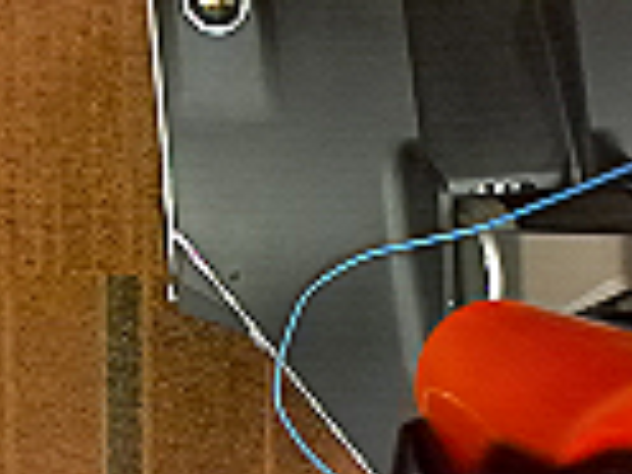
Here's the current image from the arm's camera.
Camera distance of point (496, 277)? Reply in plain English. 33.0 centimetres, roughly.
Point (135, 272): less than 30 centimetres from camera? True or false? false
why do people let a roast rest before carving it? resting helps the meat hold on to its juices when it's cut.
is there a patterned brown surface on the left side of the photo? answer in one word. yes
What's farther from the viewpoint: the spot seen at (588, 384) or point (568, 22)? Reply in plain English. Point (568, 22) sits farther back.
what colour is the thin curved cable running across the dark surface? the curved cable is light blue.
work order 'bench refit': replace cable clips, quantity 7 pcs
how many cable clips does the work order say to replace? the work order says to replace 7 pcs.
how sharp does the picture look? it looks blurry and low resolution, with fuzzy detail.
